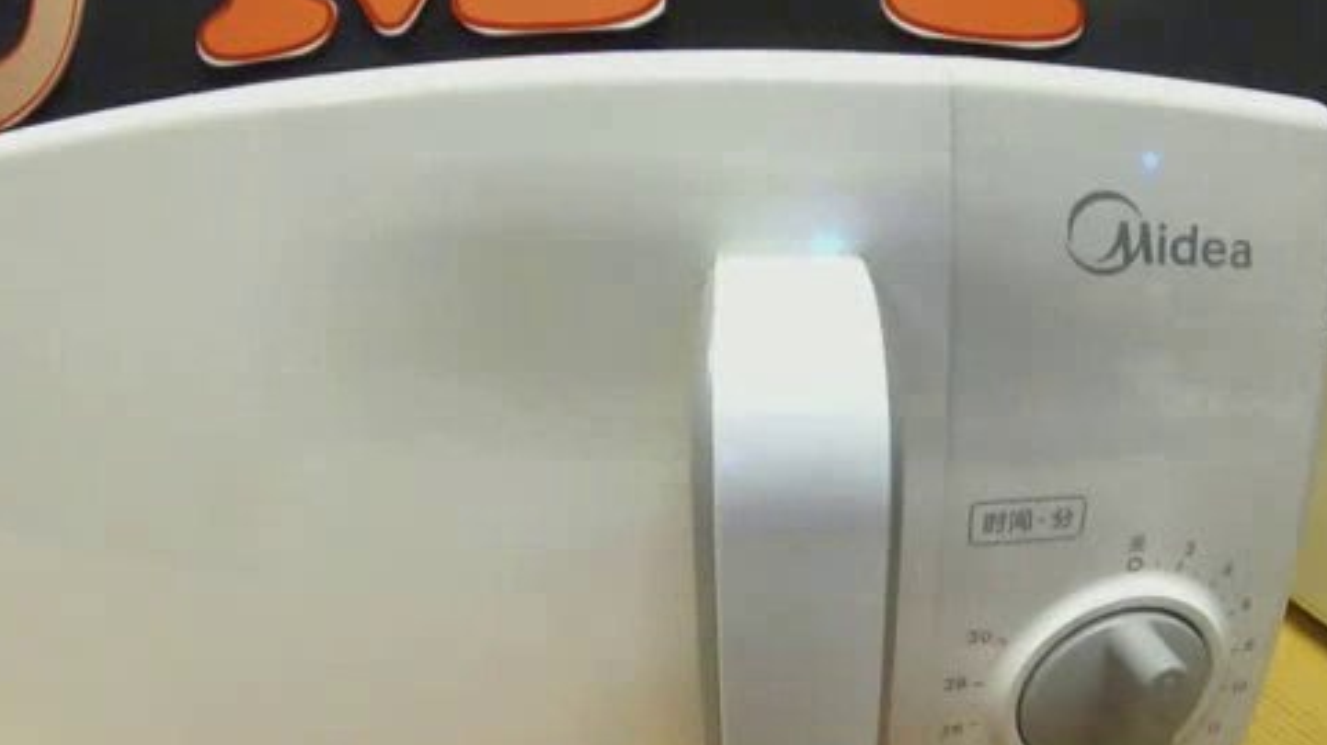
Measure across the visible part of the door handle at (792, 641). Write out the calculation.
Actual size ≈ 2.3 cm
Endpoints: (702, 641), (886, 641)
Apparent size = 886 - 702 = 184 px
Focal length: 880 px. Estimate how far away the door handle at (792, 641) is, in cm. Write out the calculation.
Depth = focal length * actual size / apparent size = 880 * 2.3 / 184 = 11.0 cm
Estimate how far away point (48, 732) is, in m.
0.14
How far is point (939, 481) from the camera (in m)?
0.13
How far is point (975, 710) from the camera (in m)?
0.14
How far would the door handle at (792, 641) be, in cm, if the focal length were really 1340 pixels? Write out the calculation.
Depth = focal length * actual size / apparent size = 1340 * 2.3 / 184 = 16.7 cm
